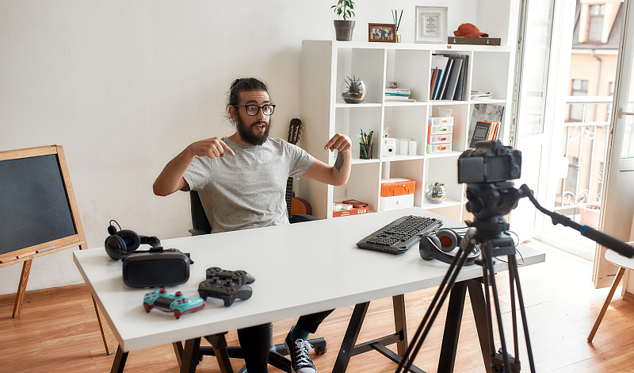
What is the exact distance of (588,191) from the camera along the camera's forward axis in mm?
5129

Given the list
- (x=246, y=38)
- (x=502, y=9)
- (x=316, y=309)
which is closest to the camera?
(x=316, y=309)

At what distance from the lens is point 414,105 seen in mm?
3814

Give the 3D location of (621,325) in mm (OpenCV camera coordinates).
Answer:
(1635, 746, 2992)

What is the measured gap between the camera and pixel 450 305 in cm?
195

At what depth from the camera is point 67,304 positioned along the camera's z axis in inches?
125

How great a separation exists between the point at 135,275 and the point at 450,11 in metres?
3.39

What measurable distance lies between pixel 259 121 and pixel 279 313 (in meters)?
1.19

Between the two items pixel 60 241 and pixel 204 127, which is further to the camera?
pixel 204 127

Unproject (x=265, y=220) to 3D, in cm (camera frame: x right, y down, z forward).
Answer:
(-23, 15, 244)

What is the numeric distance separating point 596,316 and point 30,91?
333 centimetres

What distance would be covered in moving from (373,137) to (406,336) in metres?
1.54

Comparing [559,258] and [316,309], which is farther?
[559,258]

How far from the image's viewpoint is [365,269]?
5.65 feet

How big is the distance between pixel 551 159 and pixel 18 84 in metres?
3.80

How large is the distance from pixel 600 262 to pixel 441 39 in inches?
69.0

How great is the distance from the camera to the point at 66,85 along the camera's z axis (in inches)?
121

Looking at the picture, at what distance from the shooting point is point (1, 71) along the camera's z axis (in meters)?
2.93

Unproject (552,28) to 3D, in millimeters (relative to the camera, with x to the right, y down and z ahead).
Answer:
(1757, -1178, 4156)

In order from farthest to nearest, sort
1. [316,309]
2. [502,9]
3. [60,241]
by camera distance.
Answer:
[502,9]
[60,241]
[316,309]

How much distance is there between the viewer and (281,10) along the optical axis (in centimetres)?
353

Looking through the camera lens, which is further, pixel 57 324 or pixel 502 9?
pixel 502 9

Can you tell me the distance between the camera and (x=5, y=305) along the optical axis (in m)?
3.13
